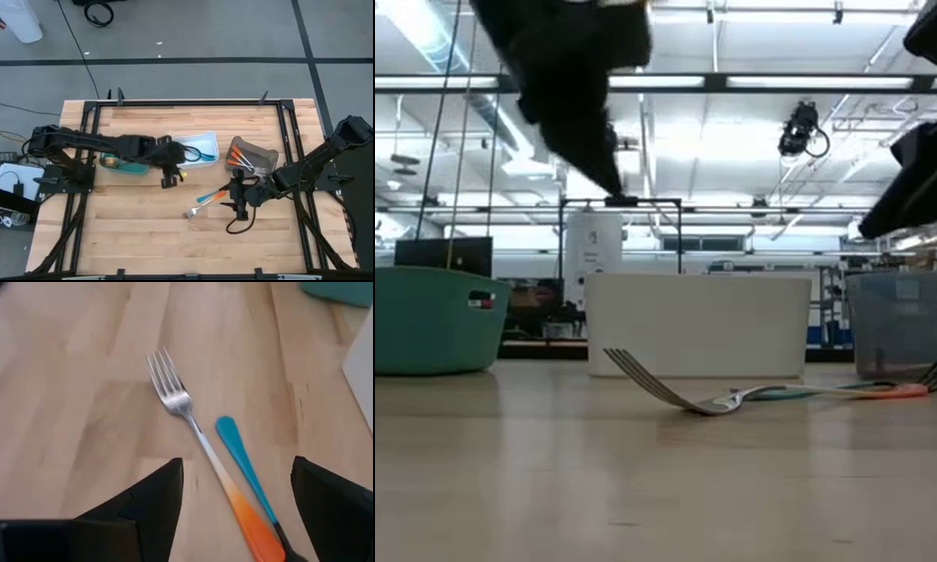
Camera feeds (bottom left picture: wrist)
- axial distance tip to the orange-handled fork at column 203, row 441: 95 millimeters.
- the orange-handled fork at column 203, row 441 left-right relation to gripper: Left.
